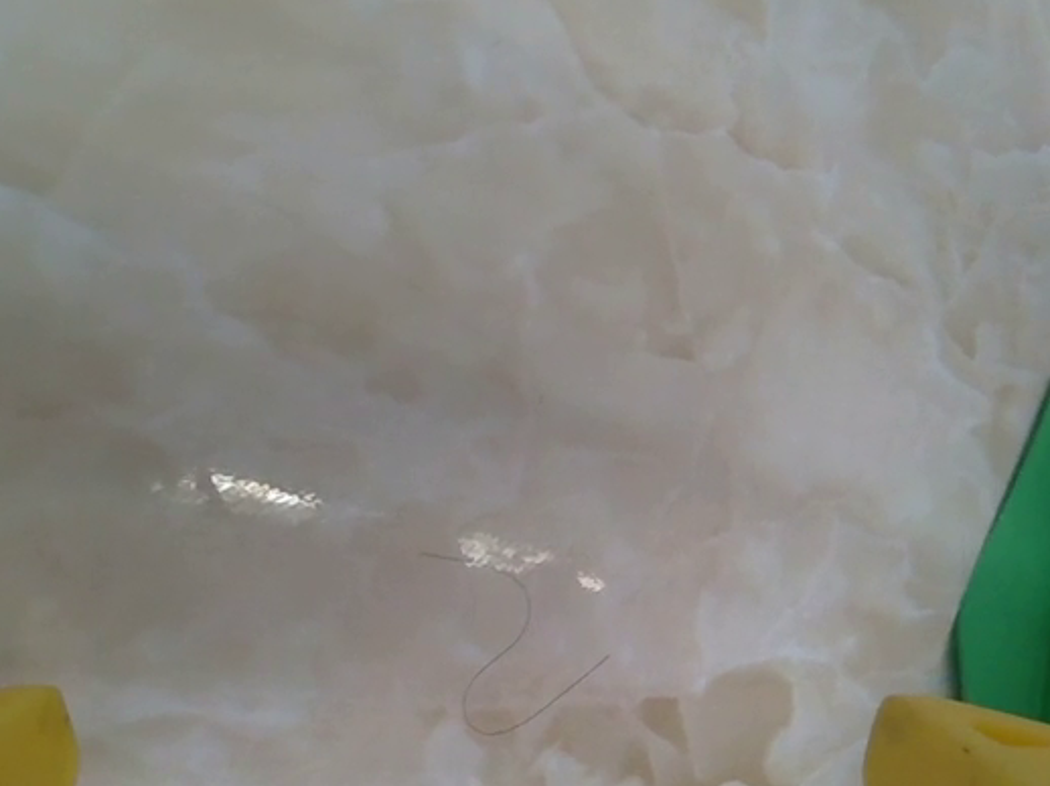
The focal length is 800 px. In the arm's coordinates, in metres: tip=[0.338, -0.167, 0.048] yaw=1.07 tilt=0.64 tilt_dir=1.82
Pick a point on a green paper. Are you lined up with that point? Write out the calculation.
Green paper: pixel (1038, 641)
Going straight down, the gripper lands at: (361, 651)
Offset right in the picture ≈ 0.180 m
Offset up in the picture ≈ -0.021 m
Picture right, in the arm's axes = (cos(yaw), sin(yaw)) = (cos(1.07), sin(1.07)) = (0.480, 0.877)
Picture up, in the arm's axes = (-sin(yaw), cos(yaw)) = (-0.877, 0.480)
Move = offset right * picture right + offset up * picture up = 0.180 * (0.480, 0.877) + (-0.021) * (-0.877, 0.480) = (0.105, 0.148) m
New position = tip + move = (0.338, -0.167) + (0.105, 0.148) = (0.443, -0.019) m
Distance to move = sqrt(0.105^2 + 0.148^2) = 0.181 m
Lined up (within 0.02 m)? 0.181 >= 0.02, so no
